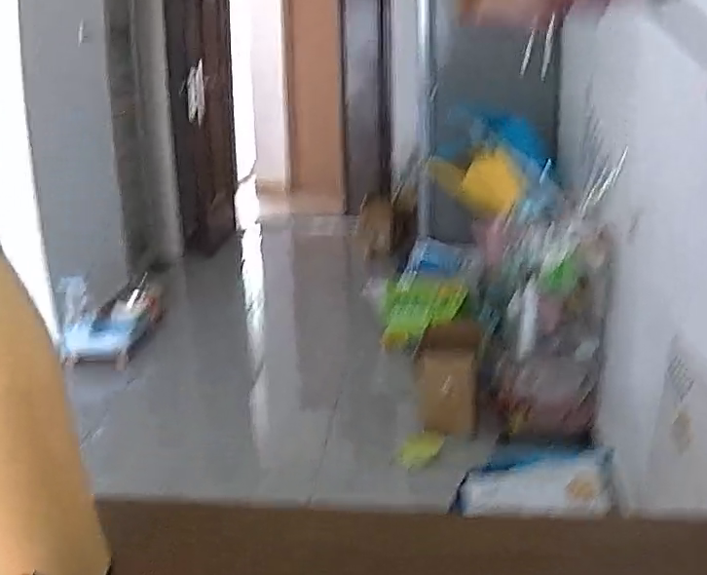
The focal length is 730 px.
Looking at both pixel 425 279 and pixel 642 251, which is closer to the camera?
pixel 642 251

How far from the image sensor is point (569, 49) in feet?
8.61

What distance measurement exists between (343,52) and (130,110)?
148.0cm

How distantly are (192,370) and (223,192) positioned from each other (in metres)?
1.99

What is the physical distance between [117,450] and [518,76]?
81.11 inches

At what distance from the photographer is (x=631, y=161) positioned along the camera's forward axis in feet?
5.79

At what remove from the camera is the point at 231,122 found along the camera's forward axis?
4.52 meters

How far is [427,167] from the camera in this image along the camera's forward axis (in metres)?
2.88

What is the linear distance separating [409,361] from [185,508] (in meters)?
2.20

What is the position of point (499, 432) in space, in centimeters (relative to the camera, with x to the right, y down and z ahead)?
(44.4, 43.3, 215.2)

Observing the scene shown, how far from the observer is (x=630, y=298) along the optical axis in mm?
1738

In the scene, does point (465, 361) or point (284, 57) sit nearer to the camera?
point (465, 361)

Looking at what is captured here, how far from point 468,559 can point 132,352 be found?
8.860ft

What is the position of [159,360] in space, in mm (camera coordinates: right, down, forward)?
(-796, 278, 2907)

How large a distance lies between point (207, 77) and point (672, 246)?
3450mm

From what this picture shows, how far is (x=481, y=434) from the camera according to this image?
2159mm

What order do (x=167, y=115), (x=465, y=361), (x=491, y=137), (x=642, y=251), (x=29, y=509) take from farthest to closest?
1. (x=167, y=115)
2. (x=491, y=137)
3. (x=465, y=361)
4. (x=642, y=251)
5. (x=29, y=509)

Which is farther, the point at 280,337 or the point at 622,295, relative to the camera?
the point at 280,337

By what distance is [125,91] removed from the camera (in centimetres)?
353.2

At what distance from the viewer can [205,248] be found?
432.1 centimetres

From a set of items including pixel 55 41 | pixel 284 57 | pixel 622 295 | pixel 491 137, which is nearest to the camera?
pixel 622 295

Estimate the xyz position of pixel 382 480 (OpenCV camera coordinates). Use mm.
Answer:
(80, 539, 1980)

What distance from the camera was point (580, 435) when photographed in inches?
80.91
